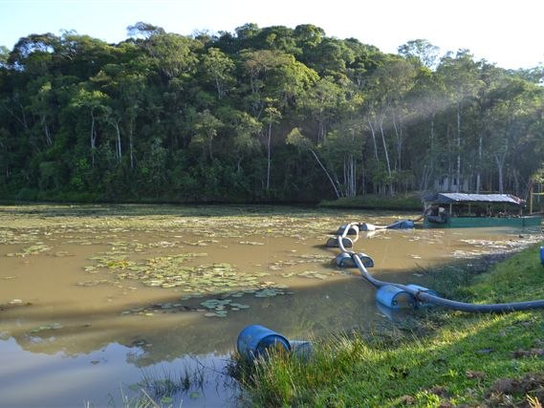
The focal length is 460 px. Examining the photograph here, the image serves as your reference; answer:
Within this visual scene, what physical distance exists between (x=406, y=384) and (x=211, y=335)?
342 centimetres

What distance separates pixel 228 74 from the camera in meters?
44.2

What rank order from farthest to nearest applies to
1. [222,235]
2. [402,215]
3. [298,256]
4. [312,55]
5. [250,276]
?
1. [312,55]
2. [402,215]
3. [222,235]
4. [298,256]
5. [250,276]

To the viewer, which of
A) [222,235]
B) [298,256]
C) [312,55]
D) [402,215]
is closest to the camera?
[298,256]

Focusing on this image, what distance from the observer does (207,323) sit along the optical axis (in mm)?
7066

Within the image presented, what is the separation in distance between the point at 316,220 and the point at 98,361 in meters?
19.4

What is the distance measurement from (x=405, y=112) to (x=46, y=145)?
124ft

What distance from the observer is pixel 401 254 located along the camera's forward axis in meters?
14.1

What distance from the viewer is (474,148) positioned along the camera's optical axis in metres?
34.8

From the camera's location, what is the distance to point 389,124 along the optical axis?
37.6m

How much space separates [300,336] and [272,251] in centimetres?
755

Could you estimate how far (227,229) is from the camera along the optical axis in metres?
19.4

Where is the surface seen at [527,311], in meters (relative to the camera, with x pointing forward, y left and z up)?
(5.71, -3.15, -1.32)

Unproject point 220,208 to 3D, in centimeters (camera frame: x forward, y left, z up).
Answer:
(3273, 372, -34)

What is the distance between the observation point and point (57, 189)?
4412cm

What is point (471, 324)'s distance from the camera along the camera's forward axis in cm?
581

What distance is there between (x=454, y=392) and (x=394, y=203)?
32.3 meters

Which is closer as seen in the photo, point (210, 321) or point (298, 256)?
point (210, 321)

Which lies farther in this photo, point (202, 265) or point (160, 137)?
point (160, 137)

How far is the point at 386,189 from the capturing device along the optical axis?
39.8 m

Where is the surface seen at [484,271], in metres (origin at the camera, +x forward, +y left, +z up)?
(10.74, -4.94, -1.58)

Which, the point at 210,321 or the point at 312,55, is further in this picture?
the point at 312,55

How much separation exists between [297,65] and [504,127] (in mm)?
18687
